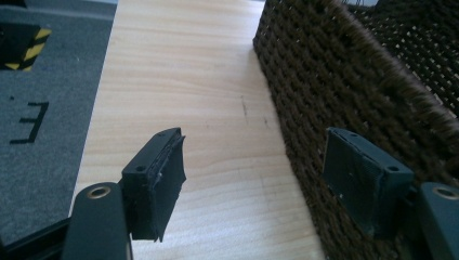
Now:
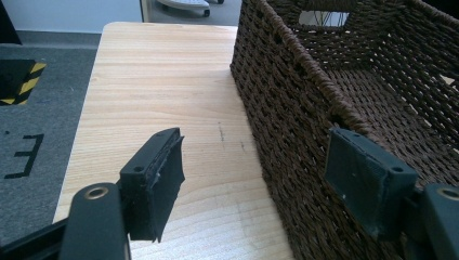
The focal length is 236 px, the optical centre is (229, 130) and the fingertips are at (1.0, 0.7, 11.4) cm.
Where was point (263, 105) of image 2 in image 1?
[293, 80]
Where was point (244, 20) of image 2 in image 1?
out of view
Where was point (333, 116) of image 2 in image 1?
[387, 88]
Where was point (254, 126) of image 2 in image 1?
[280, 102]
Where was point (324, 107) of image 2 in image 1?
[374, 80]
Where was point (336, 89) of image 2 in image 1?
[393, 60]
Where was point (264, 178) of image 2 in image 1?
[288, 155]
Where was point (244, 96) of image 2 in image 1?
[268, 72]
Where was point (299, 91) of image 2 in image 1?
[342, 64]
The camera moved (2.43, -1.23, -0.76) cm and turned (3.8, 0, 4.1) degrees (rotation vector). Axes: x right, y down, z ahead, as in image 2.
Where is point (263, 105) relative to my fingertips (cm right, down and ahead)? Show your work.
Same point in image 1: (293, 80)
Lens distortion: small
With the camera's turn undone = (293, 80) rotated by (-3.8, 0, -4.1) degrees = (289, 92)
Disparity in x = 289 − 263 = 26 px
Pixels from centre = 289 − 229 = 60 px
Depth = (focal length × move right − pixels from centre × move ahead) / disparity = (236 × 2.43 − 60 × (-0.76)) / 26 = (573.48 − (-45.6)) / 26 = 619.08 / 26 = 23.8 cm
Right of the camera = (x − centre x) × depth / focal length = (263 − 229) × 23.8 / 236 = 3.4 cm
Down from the camera = (y − centre y) × depth / focal length = (105 − 130) × 23.8 / 236 = -2.5 cm
Offset = (right, down, depth) − fingertips = (3.4, -2.5, 23.8) − (1.0, 0.7, 11.4) = (2.4, -3.2, 12.4) cm
Would the fingertips close on that exact spot? no
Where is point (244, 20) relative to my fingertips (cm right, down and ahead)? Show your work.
Same point in image 1: out of view, so can't triangulate
Estimated depth ≈ 28.6 cm
Right of the camera = (x − centre x) × depth / focal length = (244 − 229) × 28.6 / 236 = 1.8 cm
Down from the camera = (y − centre y) × depth / focal length = (20 − 130) × 28.6 / 236 = -13.3 cm
Offset = (right, down, depth) − fingertips = (1.8, -13.3, 28.6) − (1.0, 0.7, 11.4) = (0.8, -14.0, 17.2) cm
Would the fingertips close on that exact spot? no
